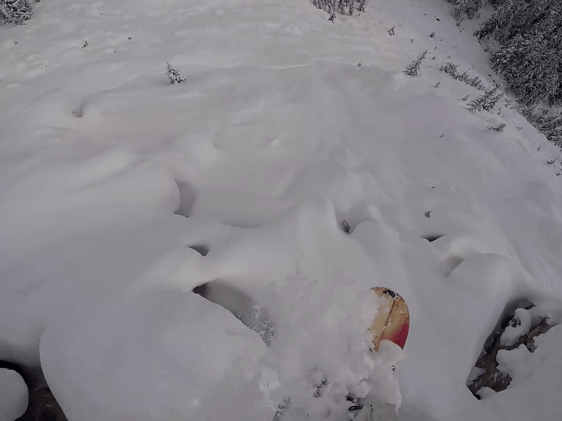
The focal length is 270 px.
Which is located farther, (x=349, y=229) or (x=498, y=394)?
(x=349, y=229)

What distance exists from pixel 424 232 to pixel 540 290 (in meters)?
1.27

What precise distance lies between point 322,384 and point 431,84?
6.28 metres

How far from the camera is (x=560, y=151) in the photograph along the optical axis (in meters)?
5.73

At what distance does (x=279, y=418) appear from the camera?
2201 millimetres

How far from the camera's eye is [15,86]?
4531 mm

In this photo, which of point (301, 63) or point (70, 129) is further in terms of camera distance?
point (301, 63)

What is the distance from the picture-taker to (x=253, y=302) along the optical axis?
2682 millimetres

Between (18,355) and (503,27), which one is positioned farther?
(503,27)

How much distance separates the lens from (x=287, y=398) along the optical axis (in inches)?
89.1

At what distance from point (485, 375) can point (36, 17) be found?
9826 mm

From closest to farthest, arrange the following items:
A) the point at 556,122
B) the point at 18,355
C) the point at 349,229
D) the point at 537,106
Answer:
the point at 18,355
the point at 349,229
the point at 556,122
the point at 537,106

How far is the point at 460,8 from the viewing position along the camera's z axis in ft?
40.0

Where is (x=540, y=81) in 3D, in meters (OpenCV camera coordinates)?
(9.82, -4.89, 10.33)

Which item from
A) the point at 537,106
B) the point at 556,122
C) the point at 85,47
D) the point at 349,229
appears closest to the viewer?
the point at 349,229

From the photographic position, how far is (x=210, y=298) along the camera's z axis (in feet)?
8.84

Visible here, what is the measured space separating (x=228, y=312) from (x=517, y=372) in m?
2.59

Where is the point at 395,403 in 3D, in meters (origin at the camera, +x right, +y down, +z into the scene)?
(0.98, 1.65, 2.34)

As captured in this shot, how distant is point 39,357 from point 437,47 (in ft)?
40.3

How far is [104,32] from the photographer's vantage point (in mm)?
5750

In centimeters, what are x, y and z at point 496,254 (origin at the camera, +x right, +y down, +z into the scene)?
(249, 51, 315)

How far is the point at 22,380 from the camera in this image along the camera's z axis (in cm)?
209

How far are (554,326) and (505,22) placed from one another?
609 inches
